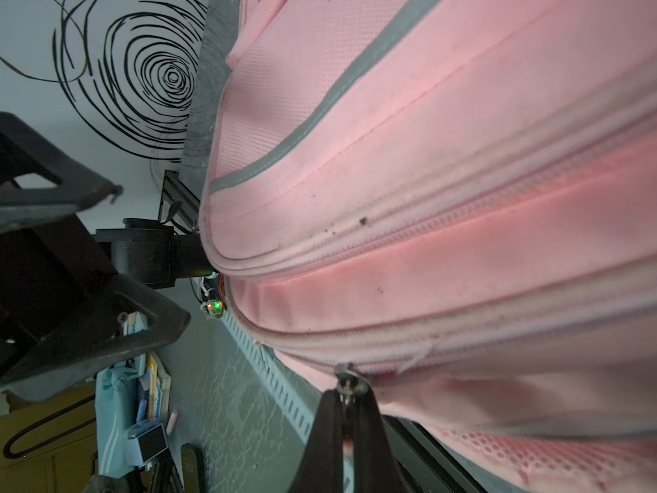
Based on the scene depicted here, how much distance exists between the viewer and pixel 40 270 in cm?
15.2

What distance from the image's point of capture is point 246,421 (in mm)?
414

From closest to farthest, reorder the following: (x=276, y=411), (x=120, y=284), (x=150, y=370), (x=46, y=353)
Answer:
(x=46, y=353) < (x=120, y=284) < (x=276, y=411) < (x=150, y=370)

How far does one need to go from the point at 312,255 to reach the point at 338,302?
1.7 cm

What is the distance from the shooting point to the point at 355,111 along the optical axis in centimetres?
8.4

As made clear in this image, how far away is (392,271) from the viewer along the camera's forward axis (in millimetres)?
78

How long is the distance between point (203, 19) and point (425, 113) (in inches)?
28.11

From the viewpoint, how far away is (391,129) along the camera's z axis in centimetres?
7.4

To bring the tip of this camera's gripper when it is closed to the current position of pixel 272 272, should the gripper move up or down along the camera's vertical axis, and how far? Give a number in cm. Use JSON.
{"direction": "up", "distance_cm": 4.1}

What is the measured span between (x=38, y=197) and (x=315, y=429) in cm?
11.2

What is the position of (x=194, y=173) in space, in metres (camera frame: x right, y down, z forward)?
(-0.262, -0.134, 0.559)

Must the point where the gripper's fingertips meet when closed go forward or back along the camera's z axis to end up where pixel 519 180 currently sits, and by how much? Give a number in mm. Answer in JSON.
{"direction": "back", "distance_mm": 40}

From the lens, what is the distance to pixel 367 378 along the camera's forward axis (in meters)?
0.08

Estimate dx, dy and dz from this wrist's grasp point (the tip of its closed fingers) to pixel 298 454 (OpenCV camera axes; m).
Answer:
(-0.039, 0.182, 0.237)

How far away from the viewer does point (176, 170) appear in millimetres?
672

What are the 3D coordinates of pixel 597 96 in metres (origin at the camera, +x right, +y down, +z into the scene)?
(0.048, -0.025, 0.046)

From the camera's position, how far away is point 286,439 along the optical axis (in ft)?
1.14

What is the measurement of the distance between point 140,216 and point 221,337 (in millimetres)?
388

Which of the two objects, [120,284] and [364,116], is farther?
[120,284]

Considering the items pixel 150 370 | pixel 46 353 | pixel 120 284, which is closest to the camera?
pixel 46 353

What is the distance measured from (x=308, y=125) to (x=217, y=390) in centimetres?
49.7

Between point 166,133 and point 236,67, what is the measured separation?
56.2 cm

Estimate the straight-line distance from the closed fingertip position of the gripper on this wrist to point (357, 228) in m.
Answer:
0.06

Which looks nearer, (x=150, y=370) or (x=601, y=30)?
(x=601, y=30)

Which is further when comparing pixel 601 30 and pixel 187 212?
pixel 187 212

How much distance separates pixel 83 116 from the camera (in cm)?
53.7

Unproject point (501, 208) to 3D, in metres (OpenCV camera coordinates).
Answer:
(0.039, -0.008, 0.059)
